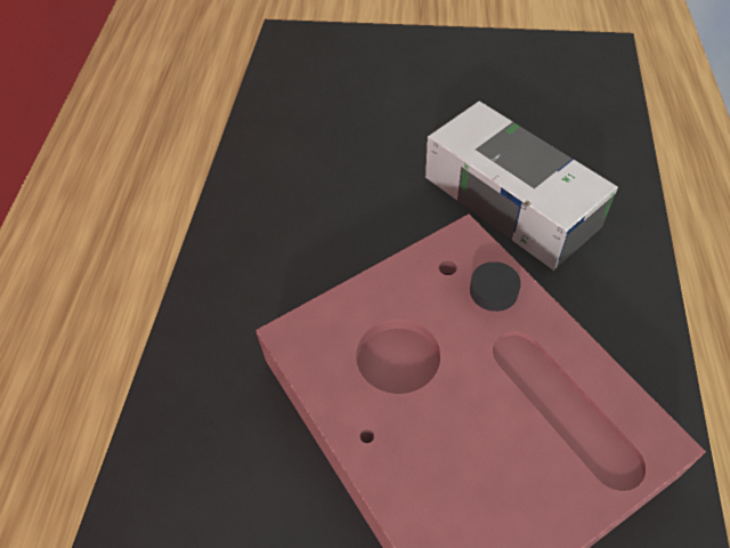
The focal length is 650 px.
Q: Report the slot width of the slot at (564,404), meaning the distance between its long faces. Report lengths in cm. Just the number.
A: 2.6
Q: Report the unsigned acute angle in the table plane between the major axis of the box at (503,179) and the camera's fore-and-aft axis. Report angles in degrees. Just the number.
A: 39
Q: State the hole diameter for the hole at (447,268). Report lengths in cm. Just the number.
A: 1.1
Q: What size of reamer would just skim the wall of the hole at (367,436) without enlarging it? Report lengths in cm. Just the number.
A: 0.7
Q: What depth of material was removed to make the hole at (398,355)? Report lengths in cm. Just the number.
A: 1.0
